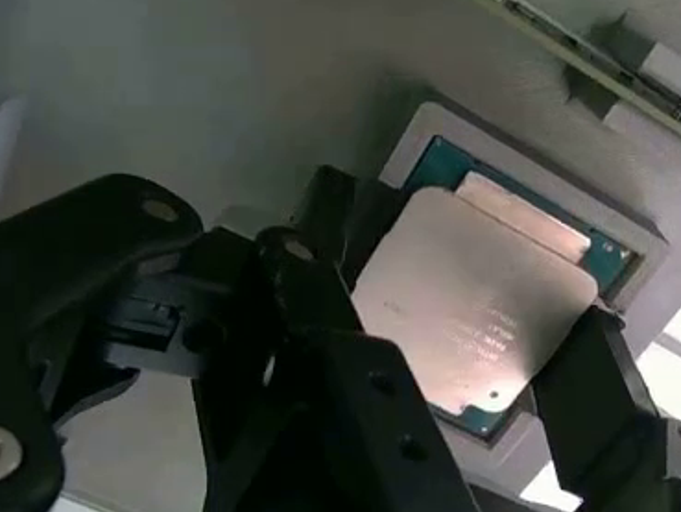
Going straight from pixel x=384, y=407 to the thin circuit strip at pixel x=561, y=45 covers 78 millimetres.
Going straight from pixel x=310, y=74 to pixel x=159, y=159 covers 36 millimetres.
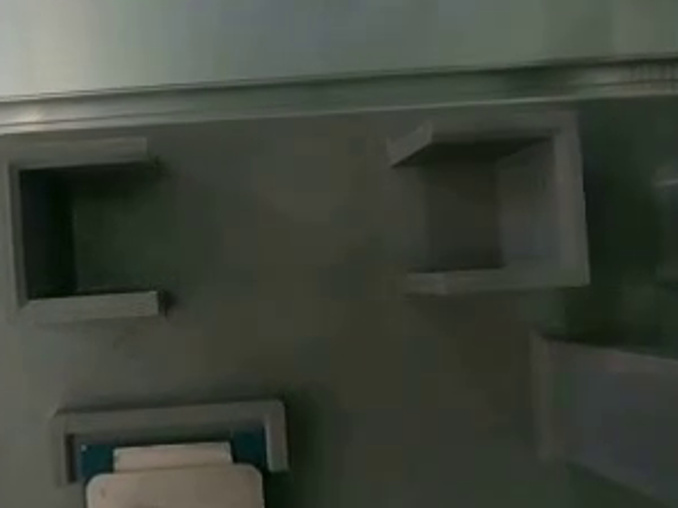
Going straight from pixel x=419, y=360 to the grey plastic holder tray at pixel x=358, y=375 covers 16 millimetres.
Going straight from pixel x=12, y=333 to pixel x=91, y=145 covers 61 millimetres.
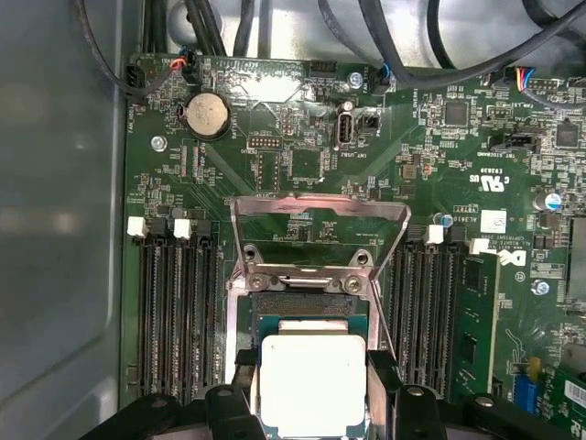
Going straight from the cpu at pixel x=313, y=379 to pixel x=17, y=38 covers 154 millimetres.
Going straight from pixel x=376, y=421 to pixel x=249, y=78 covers 159 millimetres.
